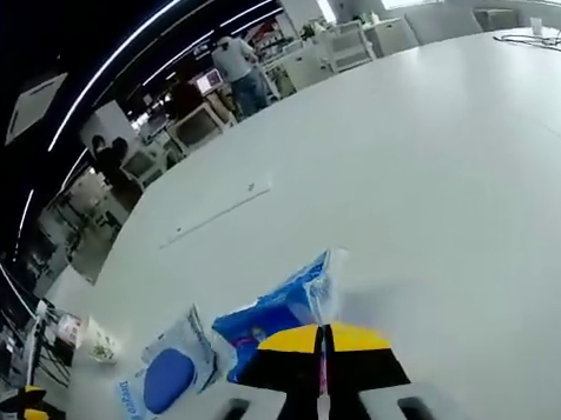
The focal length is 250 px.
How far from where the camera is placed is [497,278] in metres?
0.141

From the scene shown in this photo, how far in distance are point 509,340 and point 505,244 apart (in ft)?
0.301

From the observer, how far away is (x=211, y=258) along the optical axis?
0.380m

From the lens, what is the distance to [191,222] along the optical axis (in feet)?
1.684

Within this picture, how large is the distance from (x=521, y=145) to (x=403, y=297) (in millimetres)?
267

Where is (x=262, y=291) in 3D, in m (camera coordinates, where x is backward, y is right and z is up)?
(-0.276, -0.023, -0.093)

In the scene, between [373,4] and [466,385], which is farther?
[373,4]

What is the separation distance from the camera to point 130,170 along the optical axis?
102.06 inches

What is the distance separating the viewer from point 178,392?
0.214 meters

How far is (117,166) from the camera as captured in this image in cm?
286.7

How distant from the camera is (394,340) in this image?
163mm

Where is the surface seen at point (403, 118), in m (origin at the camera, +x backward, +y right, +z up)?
(-0.388, 0.217, 0.169)

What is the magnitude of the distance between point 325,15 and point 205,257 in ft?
20.306

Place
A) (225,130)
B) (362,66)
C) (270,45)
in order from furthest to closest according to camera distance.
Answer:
(270,45) → (225,130) → (362,66)

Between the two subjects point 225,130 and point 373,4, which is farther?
point 373,4

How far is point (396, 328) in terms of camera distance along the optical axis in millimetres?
169

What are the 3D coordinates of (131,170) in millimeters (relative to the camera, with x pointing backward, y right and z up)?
(-2596, -1817, 475)

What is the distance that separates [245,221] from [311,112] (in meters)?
0.395

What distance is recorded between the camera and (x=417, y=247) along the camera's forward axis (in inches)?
8.27

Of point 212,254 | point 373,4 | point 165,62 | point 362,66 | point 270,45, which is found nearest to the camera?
point 212,254

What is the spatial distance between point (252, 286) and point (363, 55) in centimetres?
287.5

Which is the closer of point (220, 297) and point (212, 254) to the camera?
point (220, 297)

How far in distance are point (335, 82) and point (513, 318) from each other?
0.844m
